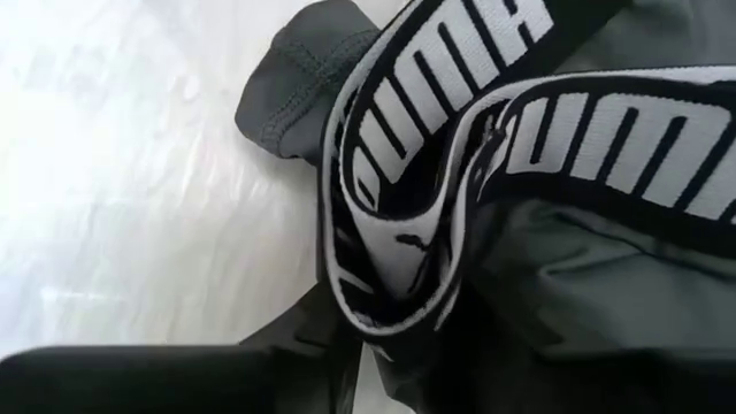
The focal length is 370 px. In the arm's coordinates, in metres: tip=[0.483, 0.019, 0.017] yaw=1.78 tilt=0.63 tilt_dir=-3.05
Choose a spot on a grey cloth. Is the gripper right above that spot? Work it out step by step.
Grey cloth: pixel (320, 45)
Spot straight below the gripper: (405, 271)
Gap right in the picture ≈ -0.028 m
Gap up in the picture ≈ 0.072 m
Picture right, in the arm's axes = (cos(yaw), sin(yaw)) = (cos(1.78), sin(1.78)) = (-0.208, 0.978)
Picture up, in the arm's axes = (-sin(yaw), cos(yaw)) = (-0.978, -0.208)
Move = gap right × picture right + gap up × picture up = -0.028 × (-0.208, 0.978) + 0.072 × (-0.978, -0.208) = (-0.065, -0.042) m
Goal = tip + move = (0.483, 0.019) + (-0.065, -0.042) = (0.418, -0.023) m
Distance to move = √((-0.065)² + (-0.042)²) = 0.077 m
Lined up (within 0.02 m)? 0.077 ≥ 0.02, so no
